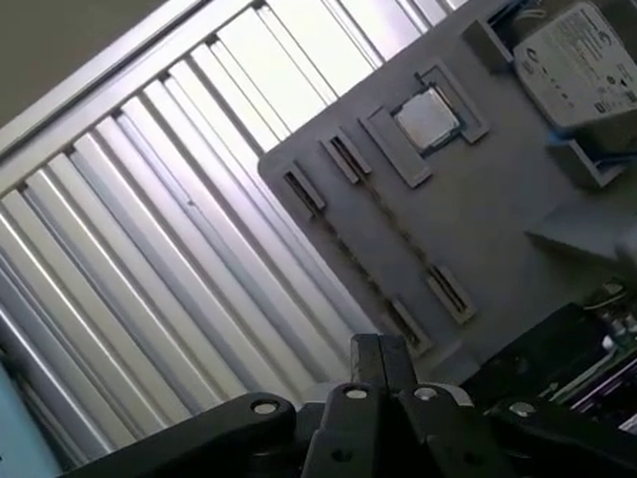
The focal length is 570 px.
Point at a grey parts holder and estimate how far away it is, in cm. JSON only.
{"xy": [418, 183], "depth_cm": 35.8}
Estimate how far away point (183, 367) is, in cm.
37.3
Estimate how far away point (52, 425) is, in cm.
37.2
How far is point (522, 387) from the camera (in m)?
0.308
